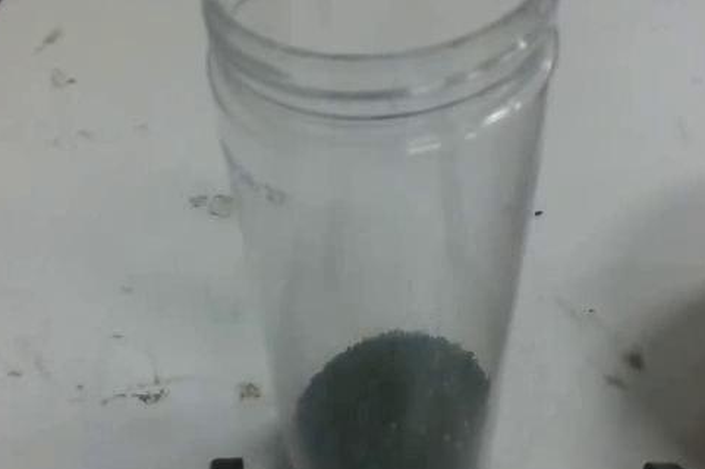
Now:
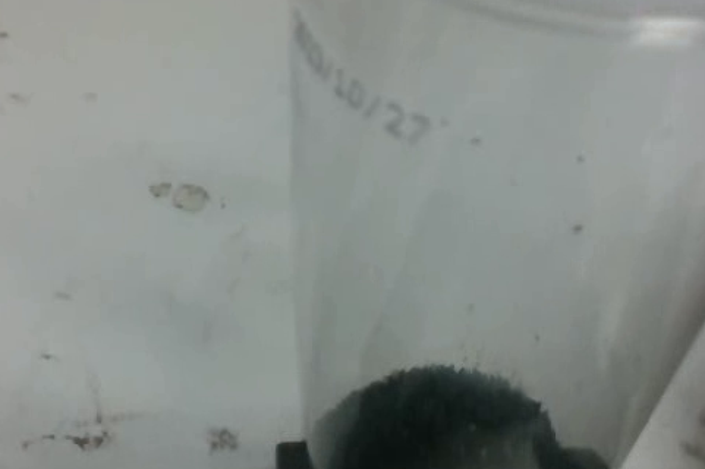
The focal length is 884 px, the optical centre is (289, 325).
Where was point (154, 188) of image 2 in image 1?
[194, 200]
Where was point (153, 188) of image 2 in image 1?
[193, 200]
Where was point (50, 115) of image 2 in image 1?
[110, 146]
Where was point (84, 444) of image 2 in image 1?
[146, 400]
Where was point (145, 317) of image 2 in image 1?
[189, 303]
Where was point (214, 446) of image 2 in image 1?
[243, 396]
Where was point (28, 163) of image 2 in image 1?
[95, 187]
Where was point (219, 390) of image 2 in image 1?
[245, 355]
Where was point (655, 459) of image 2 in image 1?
[584, 390]
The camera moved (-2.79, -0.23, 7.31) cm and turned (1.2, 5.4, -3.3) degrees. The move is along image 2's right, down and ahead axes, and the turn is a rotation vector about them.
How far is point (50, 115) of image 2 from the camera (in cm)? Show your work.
Match in image 1: (110, 146)
Lens distortion: small
Without the rotation = (110, 146) rotated by (-1.2, -5.4, 3.3) degrees = (33, 149)
Shift in y = 149 − 115 = 34 px
Pixels from centre = 149 − 325 = -176 px
Depth = (focal length × move down − pixels from centre × move ahead) ÷ shift = (884 × (-0.23) − (-176) × 7.31) ÷ 34 = (-203.32 − (-1286.56)) ÷ 34 = 1083.24 ÷ 34 = 31.9 cm
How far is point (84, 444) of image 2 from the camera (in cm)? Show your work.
Match in image 1: (146, 400)
Lens distortion: small
Without the rotation = (146, 400) rotated by (-1.2, -5.4, 3.3) degrees = (54, 409)
Shift in y = 409 − 444 = -35 px
Pixels from centre = 409 − 325 = 84 px
Depth = (focal length × move down − pixels from centre × move ahead) ÷ shift = (884 × (-0.23) − 84 × 7.31) ÷ (-35) = (-203.32 − 614.04) ÷ (-35) = -817.36 ÷ (-35) = 23.4 cm
